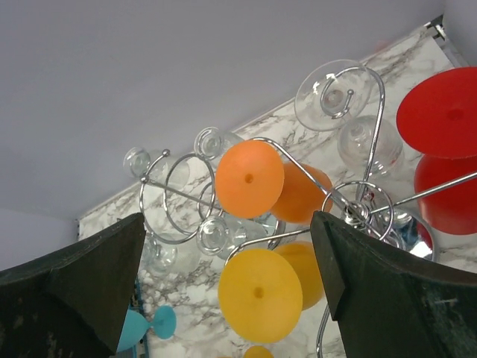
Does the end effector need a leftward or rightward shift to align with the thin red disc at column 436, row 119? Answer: Right
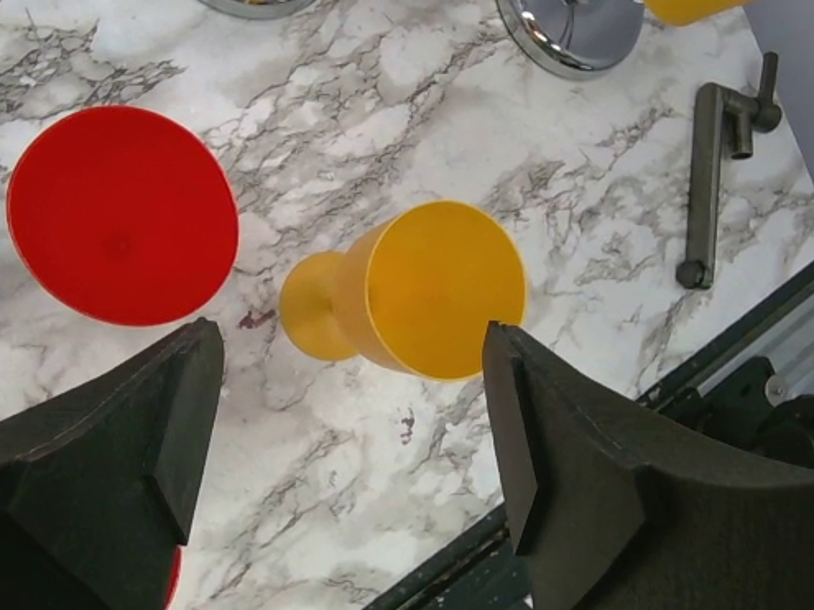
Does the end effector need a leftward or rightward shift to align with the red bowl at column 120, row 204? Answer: Left
